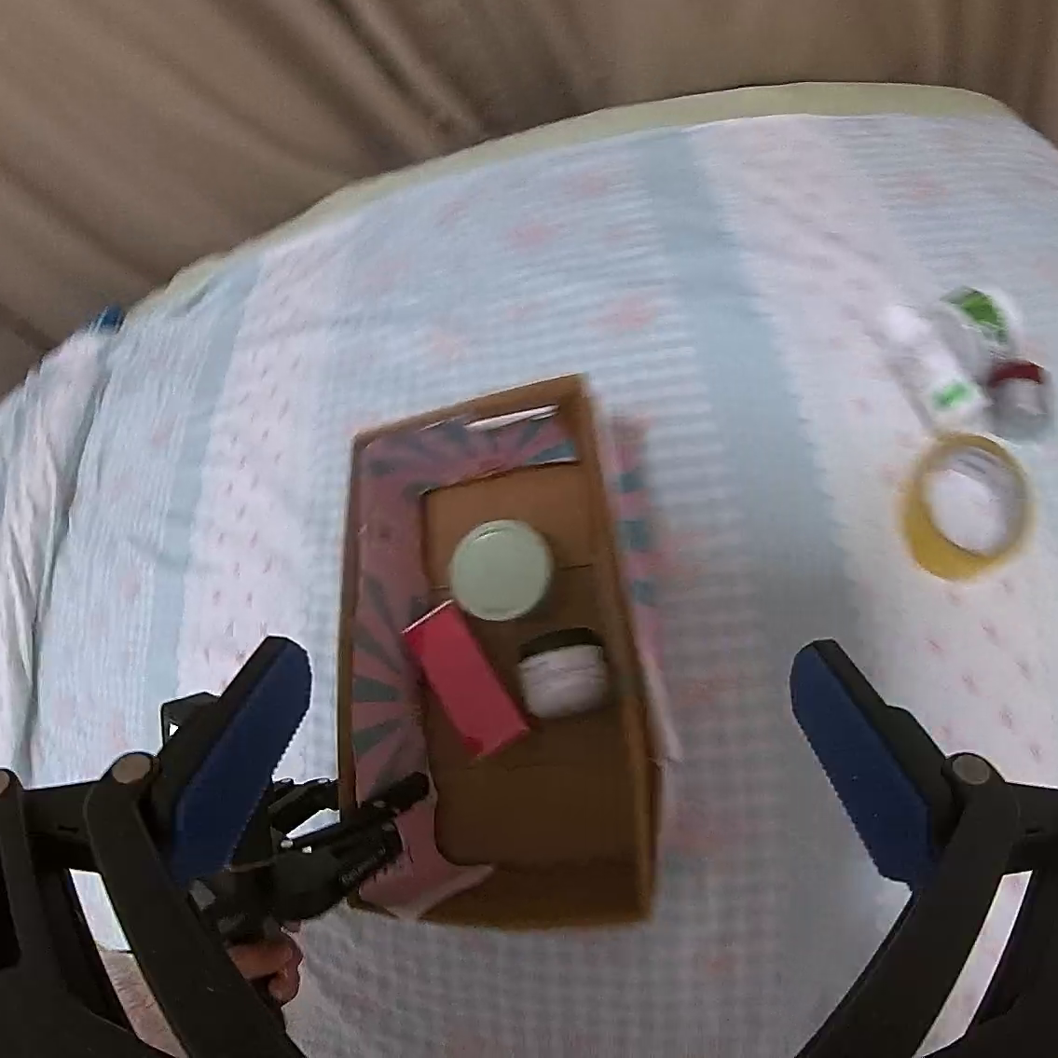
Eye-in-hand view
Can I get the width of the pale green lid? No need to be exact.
about 7 cm
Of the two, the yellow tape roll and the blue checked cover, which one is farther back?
the blue checked cover
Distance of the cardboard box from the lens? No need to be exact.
about 31 cm
